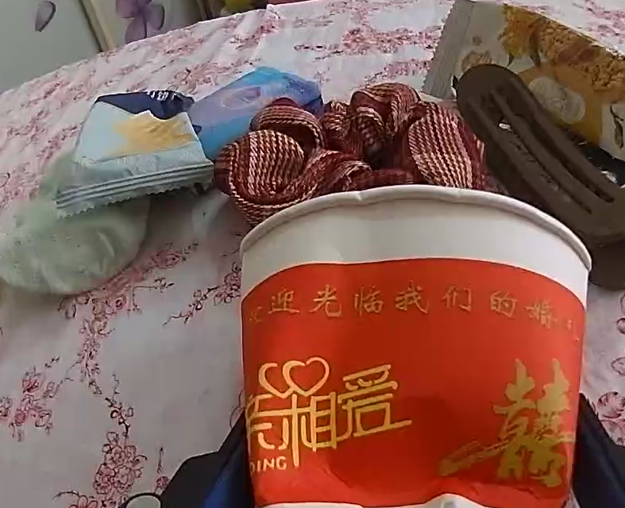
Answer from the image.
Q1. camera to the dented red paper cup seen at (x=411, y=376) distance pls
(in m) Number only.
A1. 0.090

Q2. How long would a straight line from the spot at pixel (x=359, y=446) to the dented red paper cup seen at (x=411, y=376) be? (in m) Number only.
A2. 0.017

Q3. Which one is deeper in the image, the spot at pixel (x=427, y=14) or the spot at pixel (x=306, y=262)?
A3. spot at pixel (x=427, y=14)

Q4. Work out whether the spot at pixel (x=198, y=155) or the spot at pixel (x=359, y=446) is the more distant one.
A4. spot at pixel (x=198, y=155)

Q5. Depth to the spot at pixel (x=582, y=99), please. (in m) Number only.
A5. 0.159

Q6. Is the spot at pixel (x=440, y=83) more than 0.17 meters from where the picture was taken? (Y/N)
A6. Y.

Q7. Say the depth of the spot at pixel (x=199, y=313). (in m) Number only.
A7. 0.168

